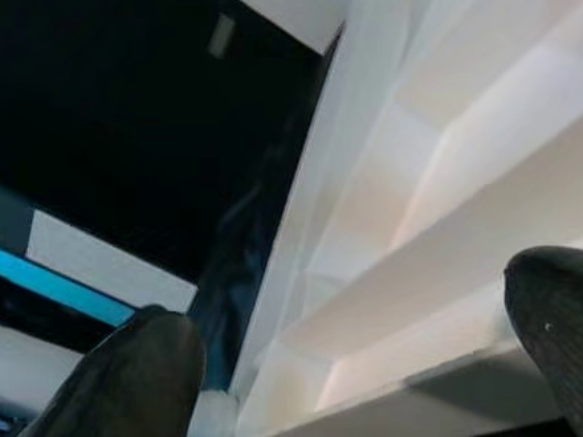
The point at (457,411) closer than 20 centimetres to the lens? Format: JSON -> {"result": true}
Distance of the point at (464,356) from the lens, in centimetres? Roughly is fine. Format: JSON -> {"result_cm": 13}
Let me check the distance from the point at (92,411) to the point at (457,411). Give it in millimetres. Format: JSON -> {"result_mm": 119}
